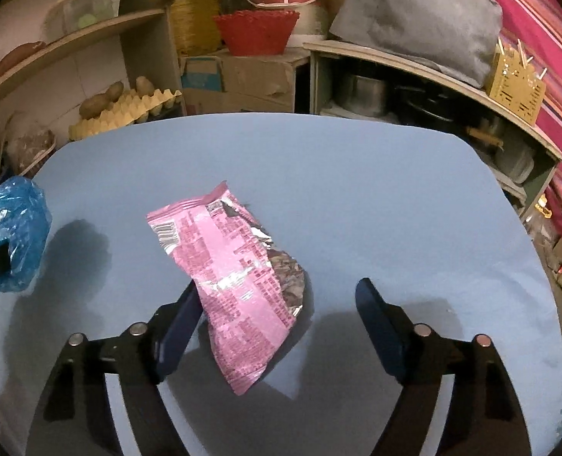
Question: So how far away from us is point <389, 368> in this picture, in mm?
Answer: 67

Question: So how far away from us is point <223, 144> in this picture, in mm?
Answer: 225

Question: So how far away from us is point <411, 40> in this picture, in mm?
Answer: 393

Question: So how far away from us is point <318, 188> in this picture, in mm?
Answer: 185

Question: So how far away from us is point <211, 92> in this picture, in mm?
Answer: 523

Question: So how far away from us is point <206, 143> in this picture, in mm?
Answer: 228

